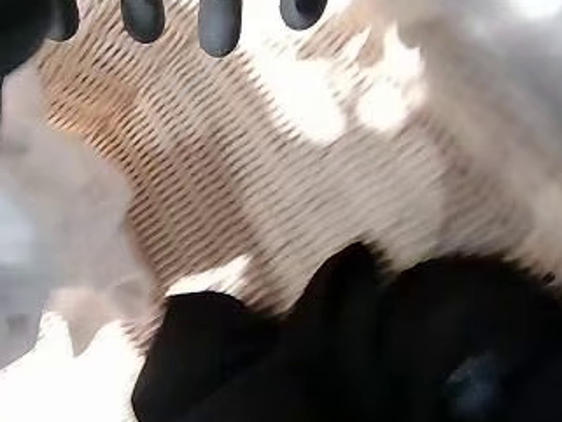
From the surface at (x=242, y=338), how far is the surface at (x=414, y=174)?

around 11.4 cm

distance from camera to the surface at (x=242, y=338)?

around 26.6 cm

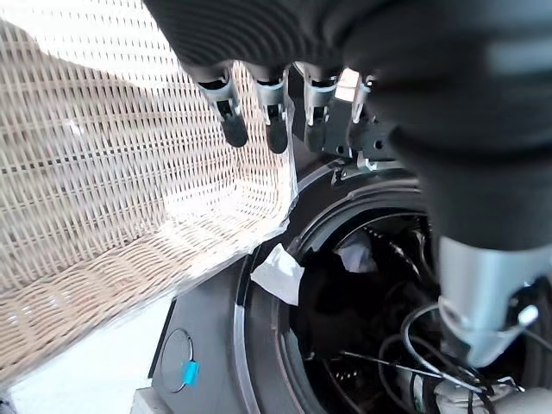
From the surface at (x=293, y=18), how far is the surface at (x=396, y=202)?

around 35.2 cm

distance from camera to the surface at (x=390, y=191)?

around 37.5 cm

